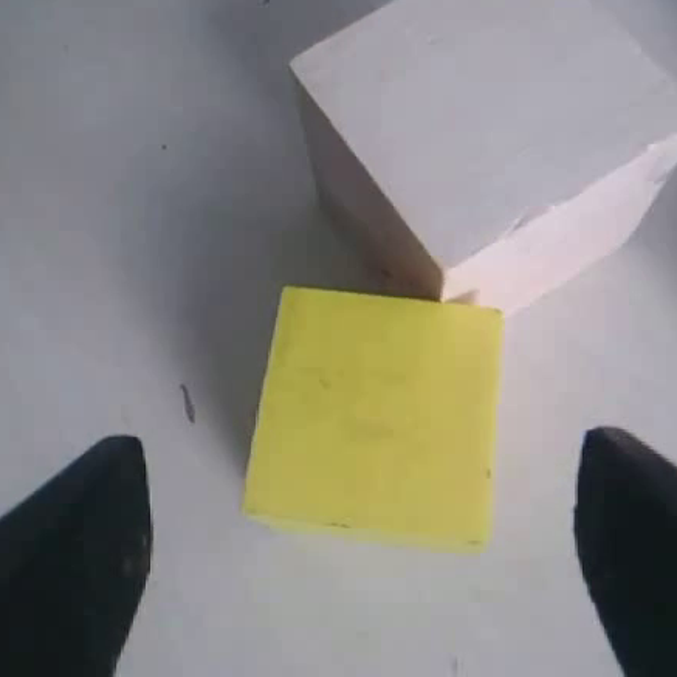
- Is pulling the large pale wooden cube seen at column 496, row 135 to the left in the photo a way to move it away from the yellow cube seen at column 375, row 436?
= no
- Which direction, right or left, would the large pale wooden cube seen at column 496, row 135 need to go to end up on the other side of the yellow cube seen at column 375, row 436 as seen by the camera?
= left
